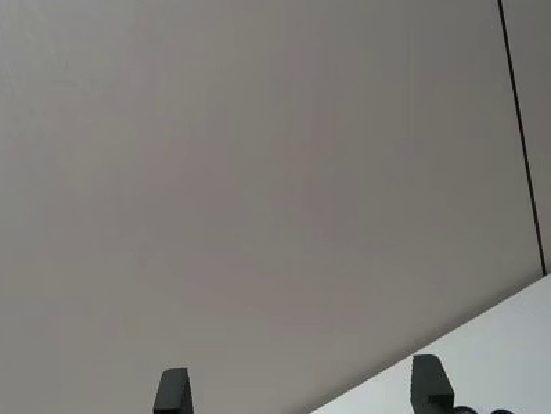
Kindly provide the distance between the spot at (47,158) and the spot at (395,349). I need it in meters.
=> 0.319 m.
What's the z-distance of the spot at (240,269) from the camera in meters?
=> 0.403 m.
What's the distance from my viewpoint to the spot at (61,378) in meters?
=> 0.363 m.
